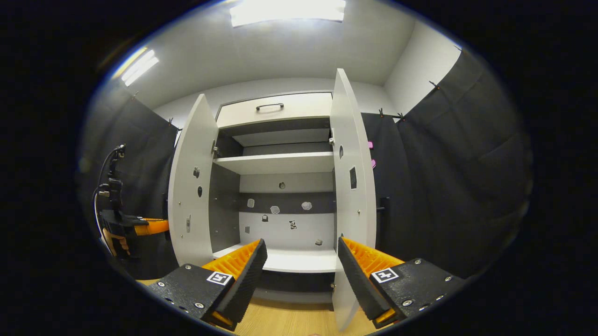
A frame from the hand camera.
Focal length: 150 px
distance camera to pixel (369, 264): 8 cm
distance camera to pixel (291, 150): 69 cm
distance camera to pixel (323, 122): 47 cm
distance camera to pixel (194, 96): 157 cm
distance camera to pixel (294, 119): 46 cm
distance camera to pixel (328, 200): 64 cm
